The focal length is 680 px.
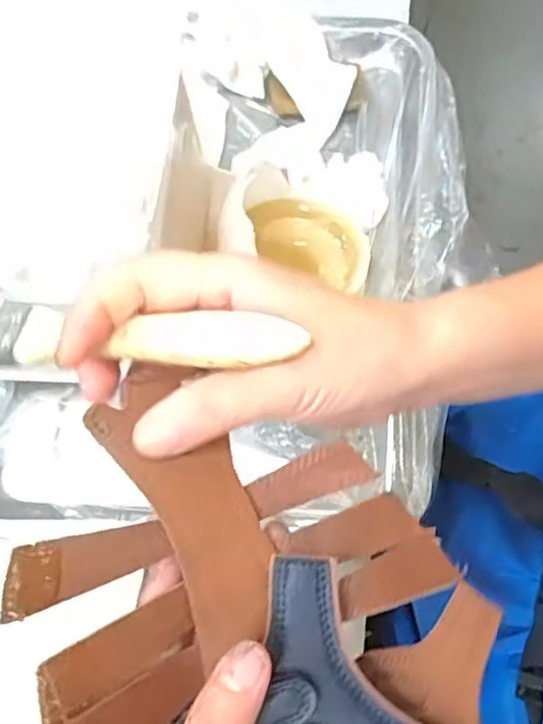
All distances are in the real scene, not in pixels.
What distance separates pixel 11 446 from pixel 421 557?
269mm

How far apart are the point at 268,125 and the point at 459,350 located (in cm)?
32.6

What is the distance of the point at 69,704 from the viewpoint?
7.86 inches

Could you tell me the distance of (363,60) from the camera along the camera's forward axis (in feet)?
1.750

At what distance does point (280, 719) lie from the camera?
8.34 inches

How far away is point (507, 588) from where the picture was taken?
0.352 meters

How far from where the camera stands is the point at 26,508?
1.407 feet

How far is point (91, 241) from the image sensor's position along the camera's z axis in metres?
0.368

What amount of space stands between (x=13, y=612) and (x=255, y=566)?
76 mm

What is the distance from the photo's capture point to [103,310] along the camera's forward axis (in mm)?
237

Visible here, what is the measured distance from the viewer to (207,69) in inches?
21.07

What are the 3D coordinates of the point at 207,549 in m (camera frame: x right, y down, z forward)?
(-0.021, 0.066, 0.236)

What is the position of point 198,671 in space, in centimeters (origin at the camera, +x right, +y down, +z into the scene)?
(-2.4, 10.6, 22.7)

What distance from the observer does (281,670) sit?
0.217 meters

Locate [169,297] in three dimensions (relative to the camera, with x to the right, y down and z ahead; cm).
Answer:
(-3.2, -2.0, 24.3)

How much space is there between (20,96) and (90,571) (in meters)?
0.248

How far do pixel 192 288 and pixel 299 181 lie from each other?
0.861 feet

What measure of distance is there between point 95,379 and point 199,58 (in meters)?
0.359
